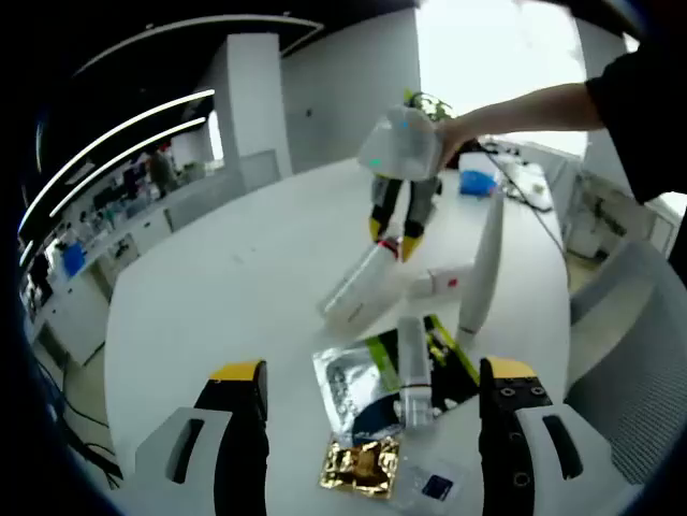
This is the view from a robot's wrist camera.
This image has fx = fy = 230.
Of the round white table seen at (236, 269) and the small red-labelled bottle seen at (438, 283), the one farther from the camera is the round white table.
Compared with the tall white tube seen at (484, 258), the blue box seen at (476, 178) is farther from the lens by 44 cm.
From the lens, the spot at (375, 425) is about 17 cm away.
A string stretched from the round white table seen at (236, 269) to the tall white tube seen at (484, 258) would measure 44 cm.
